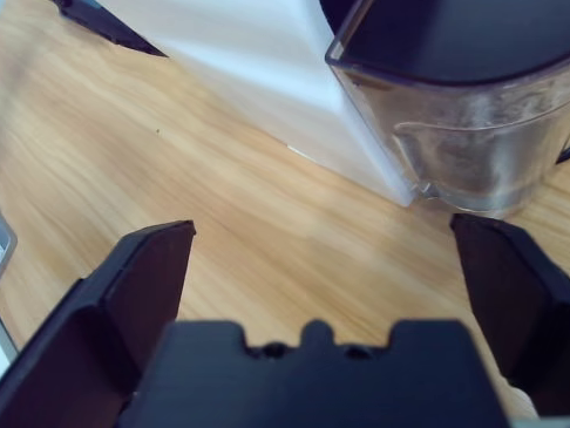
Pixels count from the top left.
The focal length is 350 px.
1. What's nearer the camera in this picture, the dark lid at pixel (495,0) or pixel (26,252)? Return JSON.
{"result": "dark lid at pixel (495,0)"}
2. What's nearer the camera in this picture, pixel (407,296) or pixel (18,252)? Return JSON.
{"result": "pixel (407,296)"}
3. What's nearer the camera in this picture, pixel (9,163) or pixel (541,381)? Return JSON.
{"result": "pixel (541,381)"}
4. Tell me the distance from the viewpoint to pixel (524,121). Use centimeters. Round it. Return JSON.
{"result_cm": 10}
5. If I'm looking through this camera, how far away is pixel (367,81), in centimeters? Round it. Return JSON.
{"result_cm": 11}
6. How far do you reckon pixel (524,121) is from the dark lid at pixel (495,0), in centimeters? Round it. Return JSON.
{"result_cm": 3}
